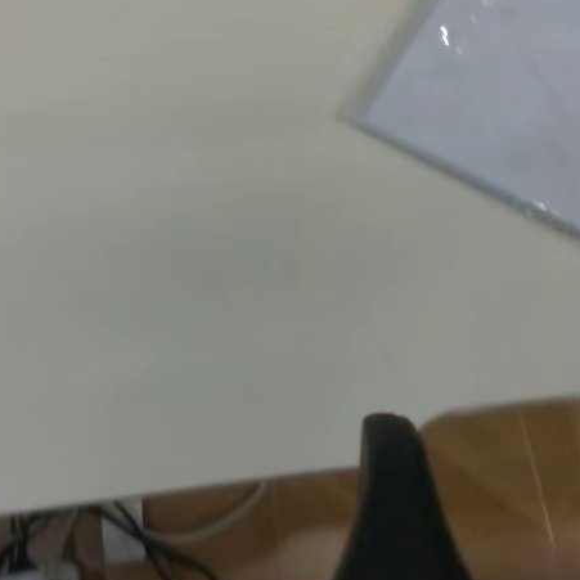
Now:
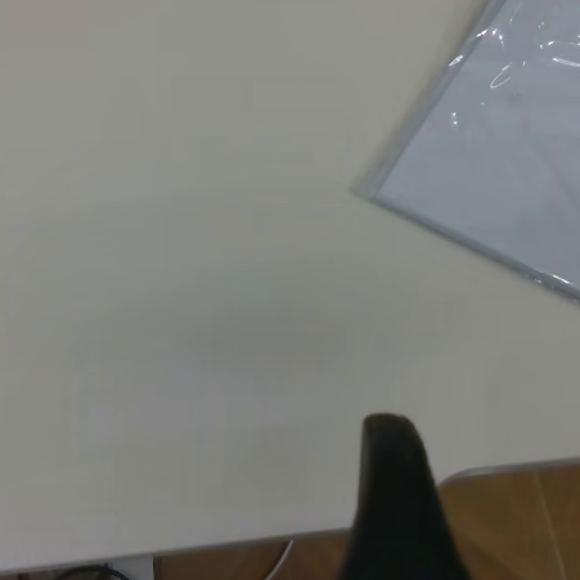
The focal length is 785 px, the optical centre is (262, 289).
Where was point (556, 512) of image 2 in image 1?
[534, 431]
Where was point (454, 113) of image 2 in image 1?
[445, 30]
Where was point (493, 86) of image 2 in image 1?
[486, 2]
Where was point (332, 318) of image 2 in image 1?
[313, 252]
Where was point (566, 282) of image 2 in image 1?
[555, 213]
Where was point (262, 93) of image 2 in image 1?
[240, 8]
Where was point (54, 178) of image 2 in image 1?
[17, 102]
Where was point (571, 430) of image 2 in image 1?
[556, 366]
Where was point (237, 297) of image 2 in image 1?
[214, 231]
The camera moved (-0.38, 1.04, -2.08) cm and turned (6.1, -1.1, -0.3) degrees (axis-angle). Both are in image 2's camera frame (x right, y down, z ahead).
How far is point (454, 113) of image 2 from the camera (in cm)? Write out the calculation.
Same point in image 1: (445, 30)
Lens distortion: small
With the camera's turn undone = (445, 30) rotated by (-6.1, 1.1, 0.3) degrees = (457, 120)
Parallax in y = 120 - 113 = 7 px, too small to triangulate
Estimated depth: about 56.0 cm
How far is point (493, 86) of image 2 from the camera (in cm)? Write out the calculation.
Same point in image 1: (486, 2)
Lens distortion: small
With the camera's turn undone = (486, 2) rotated by (-6.1, 1.1, 0.3) degrees = (496, 93)
Parallax in y = 93 - 86 = 7 px, too small to triangulate
Estimated depth: about 56.5 cm
